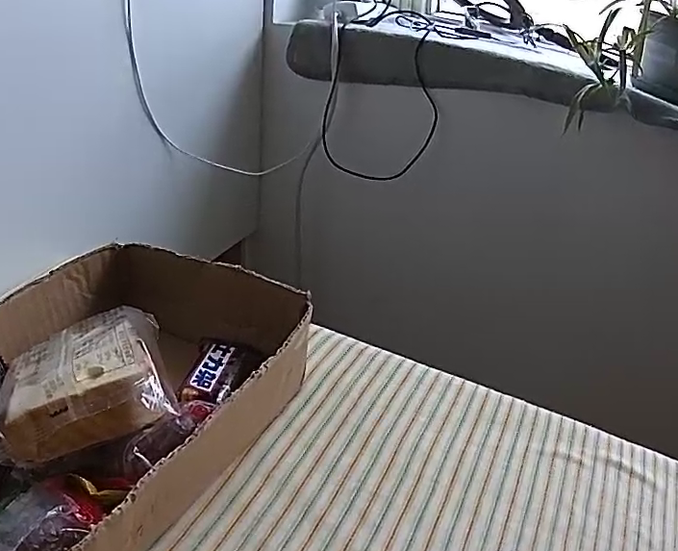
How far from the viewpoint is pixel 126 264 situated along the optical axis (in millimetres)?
411

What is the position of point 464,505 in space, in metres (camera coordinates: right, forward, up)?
(0.074, 0.309, -0.124)

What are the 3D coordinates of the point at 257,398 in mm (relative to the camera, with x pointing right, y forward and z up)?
(-42, 300, -63)

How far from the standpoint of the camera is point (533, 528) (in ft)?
0.98

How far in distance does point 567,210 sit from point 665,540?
0.47 m

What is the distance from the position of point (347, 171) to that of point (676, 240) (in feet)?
1.41

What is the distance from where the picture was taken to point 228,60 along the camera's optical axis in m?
0.71

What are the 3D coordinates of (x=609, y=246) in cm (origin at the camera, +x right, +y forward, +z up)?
(34.1, 69.4, 4.9)

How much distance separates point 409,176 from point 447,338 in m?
0.23

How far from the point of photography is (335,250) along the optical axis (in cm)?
85.3

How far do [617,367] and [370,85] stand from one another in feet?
1.60

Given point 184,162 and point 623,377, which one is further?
point 623,377

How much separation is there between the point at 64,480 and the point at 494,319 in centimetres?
64.1

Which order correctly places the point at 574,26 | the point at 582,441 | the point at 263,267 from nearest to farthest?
the point at 582,441, the point at 263,267, the point at 574,26

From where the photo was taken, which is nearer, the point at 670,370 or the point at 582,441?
the point at 582,441

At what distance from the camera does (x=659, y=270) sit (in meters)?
0.68

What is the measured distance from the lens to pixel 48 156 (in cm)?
48.0

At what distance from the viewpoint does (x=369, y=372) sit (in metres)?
0.40

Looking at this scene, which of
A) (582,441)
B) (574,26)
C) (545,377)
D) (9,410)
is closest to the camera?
(9,410)

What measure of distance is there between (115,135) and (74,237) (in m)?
0.11

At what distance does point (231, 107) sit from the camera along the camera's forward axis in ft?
2.44

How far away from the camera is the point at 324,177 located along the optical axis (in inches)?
32.24

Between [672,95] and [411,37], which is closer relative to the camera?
[672,95]
